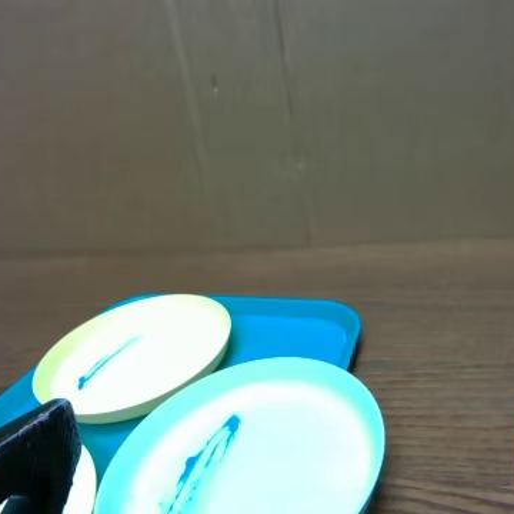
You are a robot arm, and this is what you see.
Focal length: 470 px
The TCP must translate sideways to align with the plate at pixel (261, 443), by 26mm to the left.
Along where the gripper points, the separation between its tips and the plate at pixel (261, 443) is 171mm.
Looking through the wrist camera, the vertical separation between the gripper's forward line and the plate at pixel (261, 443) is 186mm down.
